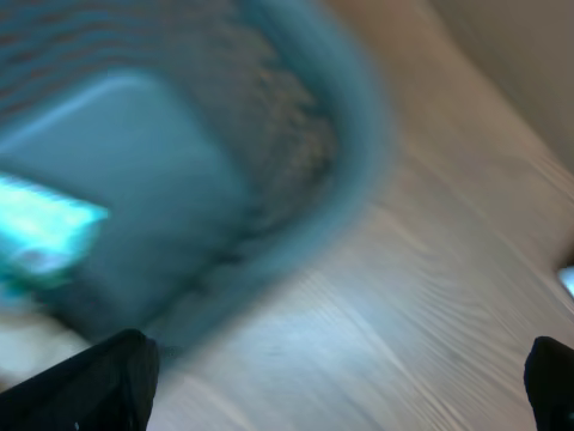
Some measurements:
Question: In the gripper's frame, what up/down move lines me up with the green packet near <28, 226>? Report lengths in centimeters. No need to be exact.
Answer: down: 9

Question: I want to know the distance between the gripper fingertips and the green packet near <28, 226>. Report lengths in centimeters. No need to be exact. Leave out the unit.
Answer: 37

